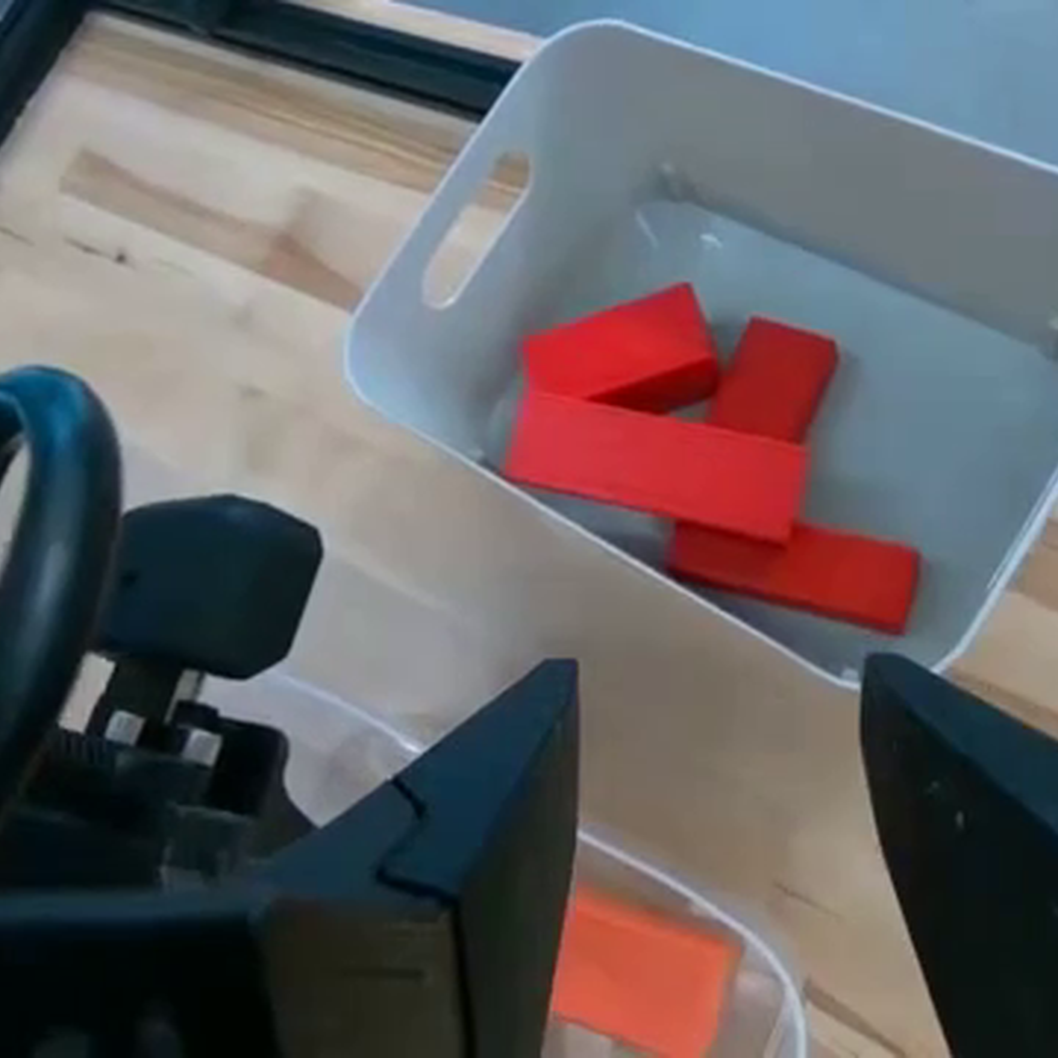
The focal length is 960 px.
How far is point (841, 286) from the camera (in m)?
0.336
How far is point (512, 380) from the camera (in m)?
0.357
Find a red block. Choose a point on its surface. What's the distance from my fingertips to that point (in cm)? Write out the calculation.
Where the fingertips would meet: pixel (732, 695), depth ≈ 10.9 cm
Red block: pixel (692, 471), depth ≈ 29.0 cm
Ahead = object depth − fingertip depth = 29.0 − 10.9 = 18.1 cm
Right of the fingertips ≈ 0.5 cm
Down from the fingertips ≈ -3.7 cm
Distance = √(ahead² + right² + down²) = √(18.1² + 0.5² + (-3.7)²) = 18.5 cm
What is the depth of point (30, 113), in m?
0.486
